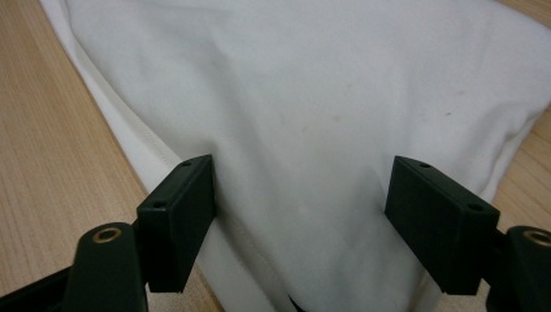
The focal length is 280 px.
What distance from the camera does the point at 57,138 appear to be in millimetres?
123

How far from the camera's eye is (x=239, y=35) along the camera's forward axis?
0.145 m

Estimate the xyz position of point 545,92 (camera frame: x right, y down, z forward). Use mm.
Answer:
(112, -26, 117)

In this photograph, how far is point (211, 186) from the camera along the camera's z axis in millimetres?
91

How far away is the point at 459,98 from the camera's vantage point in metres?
0.115

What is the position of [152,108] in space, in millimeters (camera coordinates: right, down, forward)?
(-48, -19, 111)

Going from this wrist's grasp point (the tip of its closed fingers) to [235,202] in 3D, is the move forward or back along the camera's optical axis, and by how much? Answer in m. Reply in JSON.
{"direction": "back", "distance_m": 0.021}

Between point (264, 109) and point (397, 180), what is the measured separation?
2.16 inches

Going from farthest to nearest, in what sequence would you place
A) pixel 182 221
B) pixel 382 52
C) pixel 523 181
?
pixel 382 52 > pixel 523 181 > pixel 182 221

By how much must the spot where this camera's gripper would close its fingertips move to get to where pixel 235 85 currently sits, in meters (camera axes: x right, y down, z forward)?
(-0.026, -0.037, 0.008)

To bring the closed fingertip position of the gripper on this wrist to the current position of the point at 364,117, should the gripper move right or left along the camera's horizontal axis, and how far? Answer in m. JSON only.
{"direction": "right", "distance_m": 0.026}

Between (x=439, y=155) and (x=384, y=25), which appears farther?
(x=384, y=25)

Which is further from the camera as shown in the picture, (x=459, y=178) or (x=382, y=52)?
(x=382, y=52)

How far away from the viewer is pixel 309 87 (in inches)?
4.72

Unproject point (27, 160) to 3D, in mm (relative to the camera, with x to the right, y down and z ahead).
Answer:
(-103, 2, 117)

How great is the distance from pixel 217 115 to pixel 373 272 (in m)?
0.074

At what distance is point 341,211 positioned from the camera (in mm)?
90

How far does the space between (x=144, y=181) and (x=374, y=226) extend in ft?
0.264

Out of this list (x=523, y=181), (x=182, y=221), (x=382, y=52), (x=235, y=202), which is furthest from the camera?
(x=382, y=52)

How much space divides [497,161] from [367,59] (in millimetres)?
67

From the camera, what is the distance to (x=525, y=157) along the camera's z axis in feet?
0.376

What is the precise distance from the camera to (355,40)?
0.457 ft

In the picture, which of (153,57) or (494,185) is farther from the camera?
(153,57)

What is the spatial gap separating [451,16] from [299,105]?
111mm

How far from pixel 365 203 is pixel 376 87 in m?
0.053

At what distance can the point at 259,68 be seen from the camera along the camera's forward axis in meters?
0.129

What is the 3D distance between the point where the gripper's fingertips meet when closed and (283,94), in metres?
0.033
